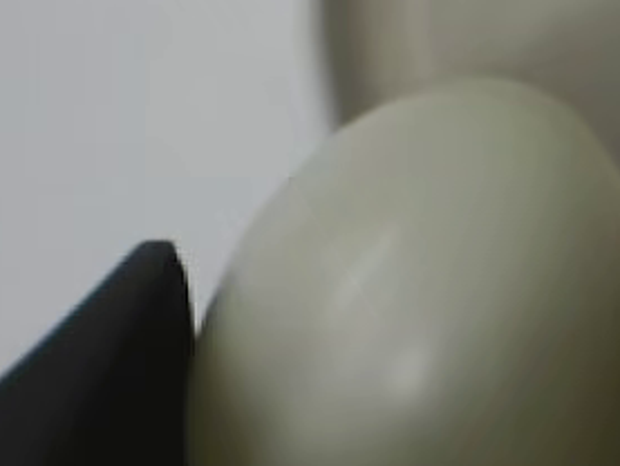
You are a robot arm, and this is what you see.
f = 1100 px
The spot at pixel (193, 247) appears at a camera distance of 9.6 inches.
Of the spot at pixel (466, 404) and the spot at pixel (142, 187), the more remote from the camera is the spot at pixel (142, 187).
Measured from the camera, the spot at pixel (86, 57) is 9.4 inches away.
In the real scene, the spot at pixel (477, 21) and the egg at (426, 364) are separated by 4.4 inches, point to point.
